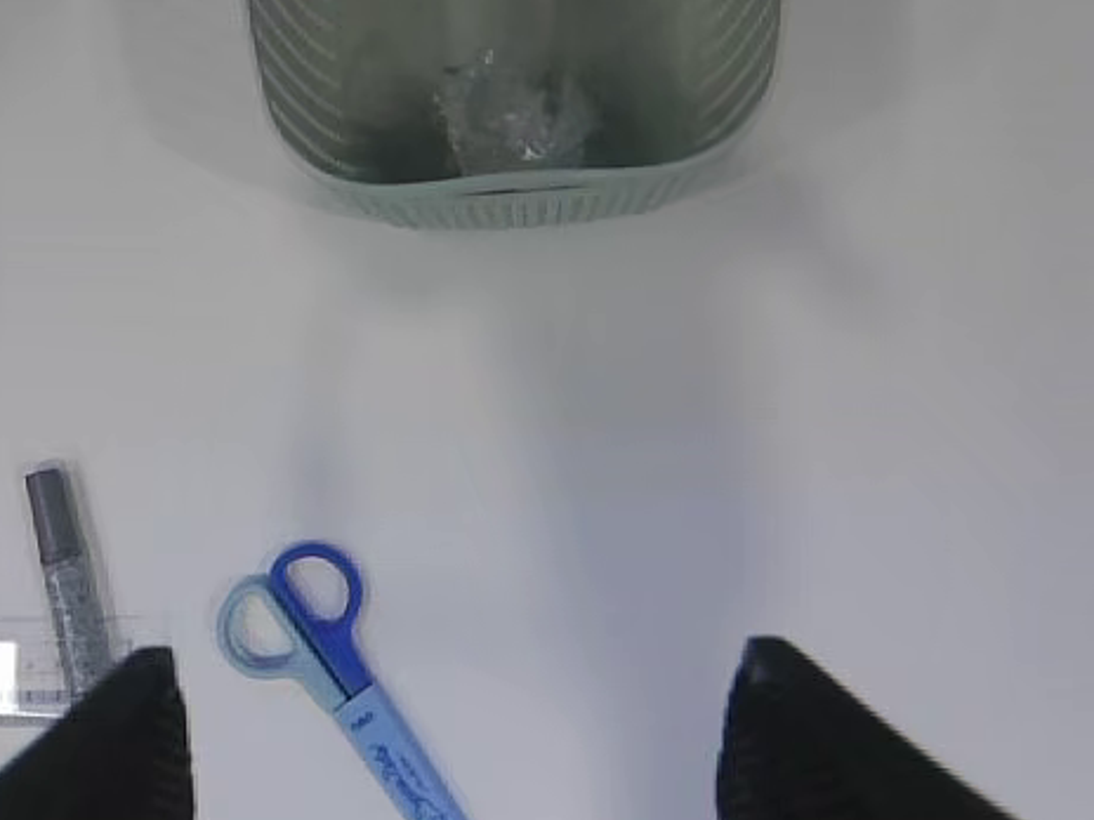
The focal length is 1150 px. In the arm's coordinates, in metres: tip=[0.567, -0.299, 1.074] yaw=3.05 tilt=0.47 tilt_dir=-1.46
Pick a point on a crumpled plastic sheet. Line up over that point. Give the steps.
Crumpled plastic sheet: at (517, 104)
Going straight down, the gripper lands at: (516, 530)
Offset right in the image ≈ 0.000 m
Offset up in the image ≈ 0.152 m
Image right, in the arm's axes = (cos(yaw), sin(yaw)) = (cos(3.05), sin(3.05)) = (-0.996, 0.091)
Image up, in the arm's axes = (-sin(yaw), cos(yaw)) = (-0.091, -0.996)
Move = offset right × image right + offset up × image up = 0.000 × (-0.996, 0.091) + 0.152 × (-0.091, -0.996) = (-0.014, -0.151) m
Target = tip + move = (0.567, -0.299) + (-0.014, -0.151) = (0.553, -0.450) m
Length of the move = √((-0.014)² + (-0.151)²) = 0.152 m
Lined up to begin with (within 0.02 m)? 0.152 ≥ 0.02, so no
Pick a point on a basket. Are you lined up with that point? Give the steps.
Basket: at (406, 189)
Going straight down, the gripper lands at: (516, 530)
Offset right in the image ≈ -0.028 m
Offset up in the image ≈ 0.100 m
Image right, in the arm's axes = (cos(yaw), sin(yaw)) = (cos(3.05), sin(3.05)) = (-0.996, 0.091)
Image up, in the arm's axes = (-sin(yaw), cos(yaw)) = (-0.091, -0.996)
Move = offset right × image right + offset up × image up = -0.028 × (-0.996, 0.091) + 0.100 × (-0.091, -0.996) = (0.019, -0.102) m
Target = tip + move = (0.567, -0.299) + (0.019, -0.102) = (0.586, -0.401) m
Length of the move = √(0.019² + (-0.102)²) = 0.104 m
Lined up (within 0.02 m)? 0.104 ≥ 0.02, so no
